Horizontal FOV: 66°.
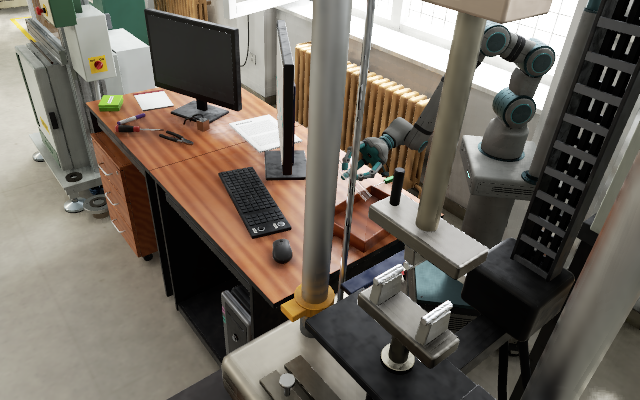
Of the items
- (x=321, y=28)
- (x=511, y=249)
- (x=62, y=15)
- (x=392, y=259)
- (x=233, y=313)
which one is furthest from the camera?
(x=62, y=15)

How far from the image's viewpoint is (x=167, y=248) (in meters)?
2.102

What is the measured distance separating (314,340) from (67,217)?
217.4 centimetres

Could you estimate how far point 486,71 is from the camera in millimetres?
2786

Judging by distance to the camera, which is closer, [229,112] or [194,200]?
[194,200]

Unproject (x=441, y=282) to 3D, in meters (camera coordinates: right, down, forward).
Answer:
(0.526, 0.357, 2.139)

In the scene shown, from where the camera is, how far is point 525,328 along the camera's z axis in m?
1.248

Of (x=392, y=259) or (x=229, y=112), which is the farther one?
(x=229, y=112)

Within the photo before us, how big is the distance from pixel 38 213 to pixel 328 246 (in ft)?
7.970

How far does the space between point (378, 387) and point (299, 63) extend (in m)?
2.891

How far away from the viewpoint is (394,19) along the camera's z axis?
3.323m

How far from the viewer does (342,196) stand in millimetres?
1843

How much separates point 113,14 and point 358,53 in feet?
8.450

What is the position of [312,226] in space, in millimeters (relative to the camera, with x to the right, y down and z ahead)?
(-16, 57, 1059)

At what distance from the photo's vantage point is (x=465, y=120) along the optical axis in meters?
2.785

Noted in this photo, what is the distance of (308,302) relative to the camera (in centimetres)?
119.0

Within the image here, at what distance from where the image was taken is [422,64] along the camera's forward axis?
2.858 m

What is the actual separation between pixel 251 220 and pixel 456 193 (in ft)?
5.655

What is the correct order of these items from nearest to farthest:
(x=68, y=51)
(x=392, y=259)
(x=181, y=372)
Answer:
(x=392, y=259) < (x=181, y=372) < (x=68, y=51)

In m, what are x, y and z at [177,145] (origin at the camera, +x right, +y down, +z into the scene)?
(-0.604, -0.231, 2.096)

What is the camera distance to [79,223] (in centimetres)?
281.9

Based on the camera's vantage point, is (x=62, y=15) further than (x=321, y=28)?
Yes

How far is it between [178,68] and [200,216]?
88.7cm
